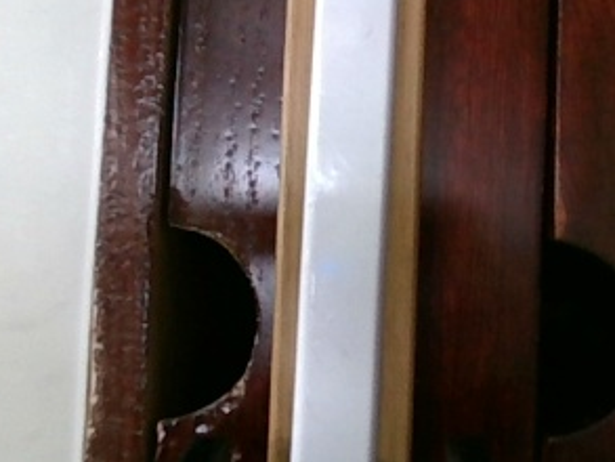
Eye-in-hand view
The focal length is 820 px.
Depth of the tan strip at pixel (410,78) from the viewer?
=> 15.8cm
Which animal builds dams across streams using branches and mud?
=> Beavers build dams out of branches and mud.
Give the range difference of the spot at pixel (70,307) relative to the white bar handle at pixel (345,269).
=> 4.1cm
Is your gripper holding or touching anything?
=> Not that I can tell from this view
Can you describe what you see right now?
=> I see a close-up of dark reddish-brown wooden panels with dark rounded cutouts, and a pale smooth bar with tan edges running down the middle.
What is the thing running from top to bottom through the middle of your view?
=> A smooth, pale bar
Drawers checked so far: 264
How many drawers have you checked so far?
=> 264 drawers
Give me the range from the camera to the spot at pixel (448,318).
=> 17.0cm
